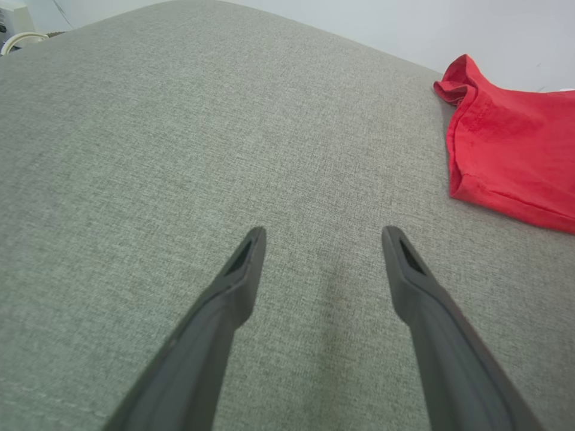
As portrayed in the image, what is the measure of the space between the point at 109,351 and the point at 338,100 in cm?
21.5

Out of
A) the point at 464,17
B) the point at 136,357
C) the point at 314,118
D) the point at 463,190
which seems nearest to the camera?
the point at 136,357

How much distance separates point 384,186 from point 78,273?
16.2 centimetres

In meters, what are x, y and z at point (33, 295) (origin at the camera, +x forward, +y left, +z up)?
(0.122, 0.103, -0.032)

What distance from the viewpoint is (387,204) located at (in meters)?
0.17

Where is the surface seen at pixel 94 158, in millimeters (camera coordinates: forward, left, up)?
(162, 102, 30)

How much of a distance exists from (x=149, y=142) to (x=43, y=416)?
134 mm

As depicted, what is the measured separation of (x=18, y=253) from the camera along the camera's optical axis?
5.11 inches

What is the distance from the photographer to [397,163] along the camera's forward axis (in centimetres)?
19.2

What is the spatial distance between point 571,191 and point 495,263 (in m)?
0.10

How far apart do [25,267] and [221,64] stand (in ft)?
0.62

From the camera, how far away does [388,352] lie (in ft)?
0.40

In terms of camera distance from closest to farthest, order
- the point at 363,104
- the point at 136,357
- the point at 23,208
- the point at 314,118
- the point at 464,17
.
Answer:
1. the point at 136,357
2. the point at 23,208
3. the point at 314,118
4. the point at 363,104
5. the point at 464,17

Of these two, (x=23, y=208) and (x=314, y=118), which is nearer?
(x=23, y=208)

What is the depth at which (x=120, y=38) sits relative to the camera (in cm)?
25.6

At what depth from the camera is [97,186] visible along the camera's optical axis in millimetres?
152

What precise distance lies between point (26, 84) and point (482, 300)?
12.05 inches

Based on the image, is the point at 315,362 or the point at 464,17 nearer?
the point at 315,362

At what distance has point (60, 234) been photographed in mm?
136

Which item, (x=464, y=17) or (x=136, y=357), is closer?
(x=136, y=357)

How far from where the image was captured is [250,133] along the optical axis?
0.19 metres

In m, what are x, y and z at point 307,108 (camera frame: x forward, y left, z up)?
(0.216, -0.015, 0.079)

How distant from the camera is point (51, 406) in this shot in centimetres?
10.4
